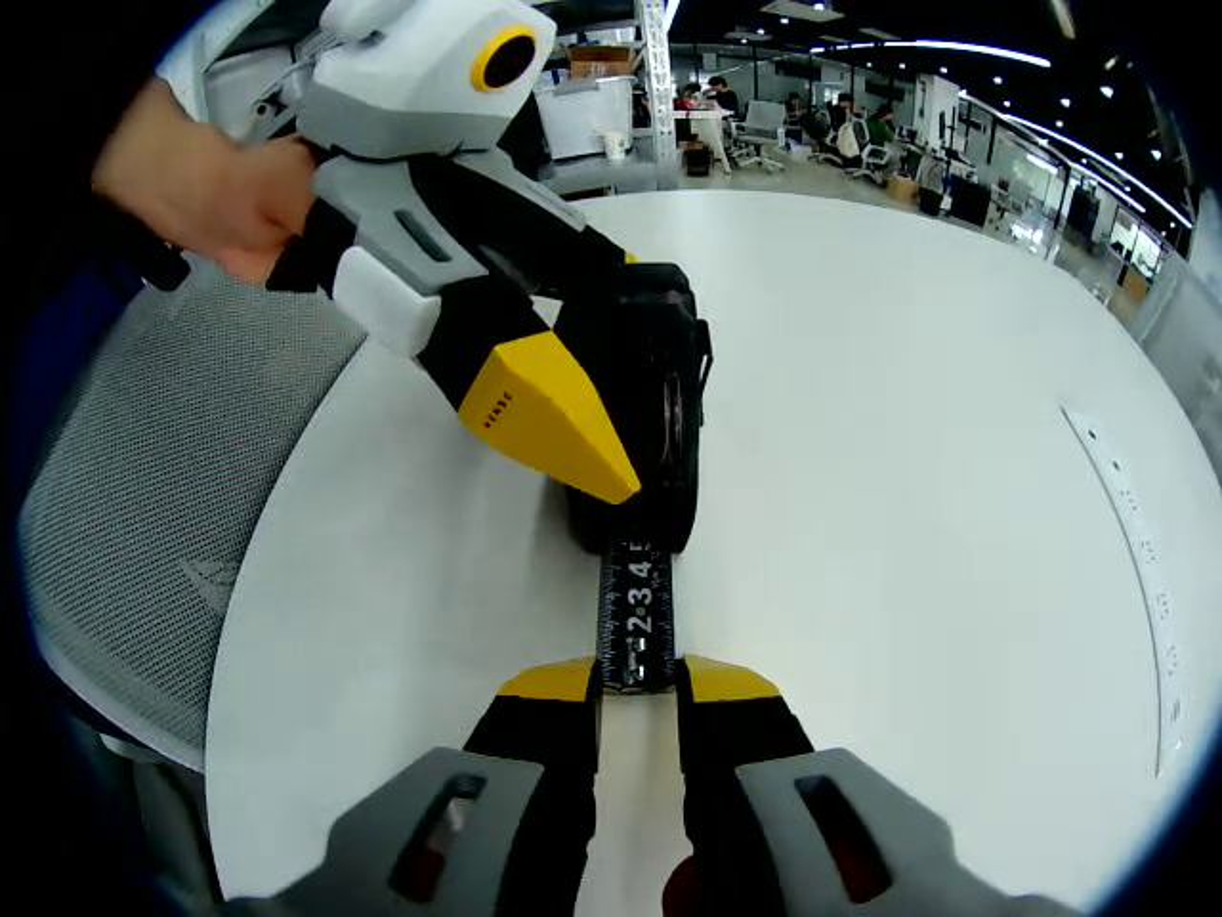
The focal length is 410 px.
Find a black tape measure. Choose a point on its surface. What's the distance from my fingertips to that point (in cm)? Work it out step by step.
Where the fingertips would meet: pixel (638, 653), depth ≈ 12.5 cm
Black tape measure: pixel (634, 587), depth ≈ 12.3 cm
Ahead = object depth - fingertip depth = 12.3 - 12.5 = -0.2 cm
Right of the fingertips ≈ -0.1 cm
Down from the fingertips ≈ -2.5 cm
Straight-line distance = sqrt(ahead^2 + right^2 + down^2) = sqrt((-0.2)^2 + (-0.1)^2 + (-2.5)^2) = 2.5 cm
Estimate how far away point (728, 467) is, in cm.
17.1
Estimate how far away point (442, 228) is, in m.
0.09
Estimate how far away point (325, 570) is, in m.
0.16
